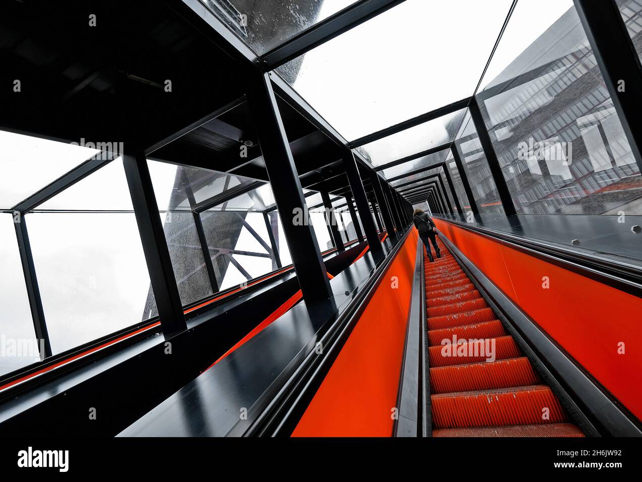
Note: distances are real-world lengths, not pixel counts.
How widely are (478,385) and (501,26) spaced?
4.33m

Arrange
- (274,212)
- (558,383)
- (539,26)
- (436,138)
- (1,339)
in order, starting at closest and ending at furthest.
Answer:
(558,383)
(539,26)
(1,339)
(436,138)
(274,212)

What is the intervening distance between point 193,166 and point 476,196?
817cm

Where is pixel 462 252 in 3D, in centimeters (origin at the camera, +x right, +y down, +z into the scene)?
(386, 31, 767)

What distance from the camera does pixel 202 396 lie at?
1397 millimetres

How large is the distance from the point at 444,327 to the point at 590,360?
184cm

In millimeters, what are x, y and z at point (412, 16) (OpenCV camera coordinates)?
(1011, -2472, 3101)

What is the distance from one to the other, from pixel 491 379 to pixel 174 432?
2558 millimetres

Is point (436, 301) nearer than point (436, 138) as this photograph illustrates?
Yes

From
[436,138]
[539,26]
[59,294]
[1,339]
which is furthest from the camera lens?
[436,138]

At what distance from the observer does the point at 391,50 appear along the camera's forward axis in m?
3.58

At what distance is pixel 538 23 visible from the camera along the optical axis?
3.08 m

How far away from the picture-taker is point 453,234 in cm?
948

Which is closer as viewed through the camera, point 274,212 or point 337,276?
point 337,276

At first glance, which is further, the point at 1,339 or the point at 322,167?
the point at 322,167

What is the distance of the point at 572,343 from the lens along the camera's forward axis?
220 cm

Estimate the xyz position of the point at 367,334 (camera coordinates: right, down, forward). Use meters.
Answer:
(0.36, 0.72, 2.18)

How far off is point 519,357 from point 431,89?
178 inches

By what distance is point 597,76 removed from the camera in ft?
8.26

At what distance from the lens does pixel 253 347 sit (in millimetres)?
2006

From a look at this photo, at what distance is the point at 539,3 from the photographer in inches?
117

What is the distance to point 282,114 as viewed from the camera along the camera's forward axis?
15.1 ft

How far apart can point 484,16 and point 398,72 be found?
1.14 meters
